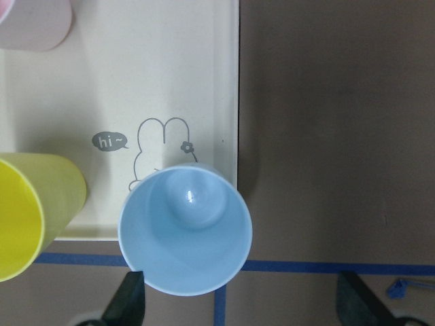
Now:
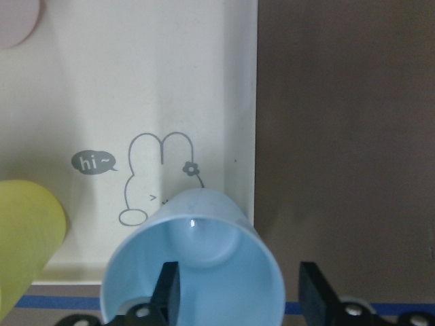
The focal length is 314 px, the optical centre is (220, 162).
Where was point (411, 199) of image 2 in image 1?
[366, 174]
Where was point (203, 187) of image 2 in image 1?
[196, 161]
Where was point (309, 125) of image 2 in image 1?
[282, 113]
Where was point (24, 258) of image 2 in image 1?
[57, 208]
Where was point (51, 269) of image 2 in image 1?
[72, 228]
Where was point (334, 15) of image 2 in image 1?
[300, 26]
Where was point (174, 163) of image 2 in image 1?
[173, 142]
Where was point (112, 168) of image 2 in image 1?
[124, 146]
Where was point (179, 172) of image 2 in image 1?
[178, 150]
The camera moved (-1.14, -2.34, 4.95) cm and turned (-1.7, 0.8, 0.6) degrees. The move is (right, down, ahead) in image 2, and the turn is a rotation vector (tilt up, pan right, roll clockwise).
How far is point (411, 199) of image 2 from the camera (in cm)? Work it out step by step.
In image 1: (366, 174)
Lens distortion: small
With the camera's turn undone = (366, 174) rotated by (1.7, -0.8, -0.6) degrees = (361, 163)
Shift in x = 361 − 411 = -50 px
Pixels from centre = 361 − 220 = 141 px
Depth = (focal length × move right − pixels from centre × move ahead) ÷ shift = (314 × (-1.14) − 141 × 4.95) ÷ (-50) = (-357.96 − 697.95) ÷ (-50) = -1055.91 ÷ (-50) = 21.1 cm
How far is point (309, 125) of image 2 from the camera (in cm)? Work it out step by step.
In image 1: (282, 113)
Lens distortion: small
With the camera's turn undone = (282, 113) rotated by (1.7, -0.8, -0.6) degrees = (277, 103)
Shift in x = 277 − 309 = -32 px
Pixels from centre = 277 − 220 = 57 px
Depth = (focal length × move right − pixels from centre × move ahead) ÷ shift = (314 × (-1.14) − 57 × 4.95) ÷ (-32) = (-357.96 − 282.15) ÷ (-32) = -640.11 ÷ (-32) = 20.0 cm
